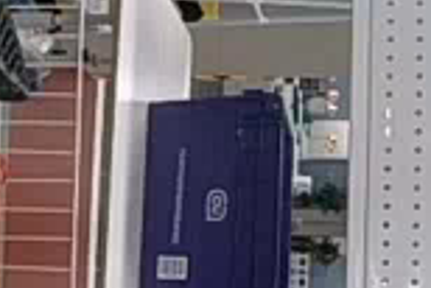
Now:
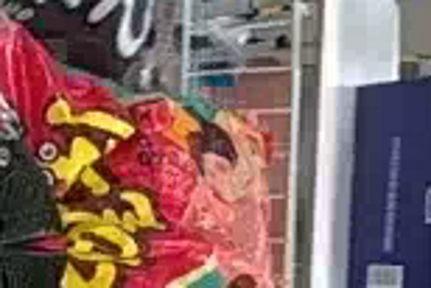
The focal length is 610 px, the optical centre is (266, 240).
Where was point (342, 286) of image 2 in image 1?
[135, 274]
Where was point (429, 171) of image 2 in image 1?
[209, 178]
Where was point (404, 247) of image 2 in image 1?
[188, 241]
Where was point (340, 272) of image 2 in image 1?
[133, 262]
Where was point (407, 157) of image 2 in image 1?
[191, 165]
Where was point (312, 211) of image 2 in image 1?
[107, 207]
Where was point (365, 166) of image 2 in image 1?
[156, 171]
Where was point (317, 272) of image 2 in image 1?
[112, 261]
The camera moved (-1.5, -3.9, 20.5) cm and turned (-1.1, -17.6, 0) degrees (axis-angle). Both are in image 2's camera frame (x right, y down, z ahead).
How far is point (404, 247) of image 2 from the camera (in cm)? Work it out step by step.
Match in image 1: (188, 241)
Lens distortion: small
Without the rotation = (188, 241) rotated by (1.1, 17.6, 0) degrees = (377, 229)
Disparity in x = 377 − 404 = -27 px
Pixels from centre = 377 − 266 = 111 px
Depth = (focal length × move right − pixels from centre × move ahead) ÷ disparity = (610 × (-1.5) − 111 × 20.5) ÷ (-27) = (-915 − 2275.5) ÷ (-27) = -3190.5 ÷ (-27) = 118.2 cm
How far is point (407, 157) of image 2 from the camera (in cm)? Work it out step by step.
Match in image 1: (191, 165)
Lens distortion: small
Without the rotation = (191, 165) rotated by (1.1, 17.6, 0) degrees = (380, 152)
Disparity in x = 380 − 407 = -27 px
Pixels from centre = 380 − 266 = 114 px
Depth = (focal length × move right − pixels from centre × move ahead) ÷ disparity = (610 × (-1.5) − 114 × 20.5) ÷ (-27) = (-915 − 2337) ÷ (-27) = -3252 ÷ (-27) = 120.4 cm
